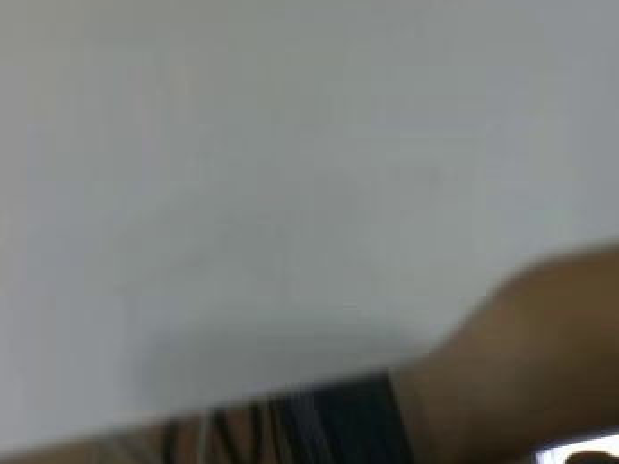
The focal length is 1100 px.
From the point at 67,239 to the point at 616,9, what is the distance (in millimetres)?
204

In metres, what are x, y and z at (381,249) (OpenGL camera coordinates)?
(0.025, -0.006, -0.377)

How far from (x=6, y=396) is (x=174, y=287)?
0.219ft

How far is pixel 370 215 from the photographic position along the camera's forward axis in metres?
0.378

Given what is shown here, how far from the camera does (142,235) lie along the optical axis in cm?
37.9

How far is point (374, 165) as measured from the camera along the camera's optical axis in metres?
0.378

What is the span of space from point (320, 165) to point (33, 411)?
0.418ft

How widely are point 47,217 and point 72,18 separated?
2.66 inches

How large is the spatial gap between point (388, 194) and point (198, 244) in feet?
0.221

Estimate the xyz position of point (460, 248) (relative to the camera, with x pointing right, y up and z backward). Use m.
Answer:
(0.052, -0.006, -0.377)

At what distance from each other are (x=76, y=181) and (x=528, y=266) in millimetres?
157

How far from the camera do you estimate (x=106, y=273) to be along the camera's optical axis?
1.241 feet

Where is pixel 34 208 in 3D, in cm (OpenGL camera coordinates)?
(-9.2, 0.8, -38.0)

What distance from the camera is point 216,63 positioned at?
38.1cm

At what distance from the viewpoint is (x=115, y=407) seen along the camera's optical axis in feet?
1.233

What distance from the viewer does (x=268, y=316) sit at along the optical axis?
0.377 m

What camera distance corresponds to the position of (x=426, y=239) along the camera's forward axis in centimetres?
37.7

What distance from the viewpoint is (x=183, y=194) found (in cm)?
37.9
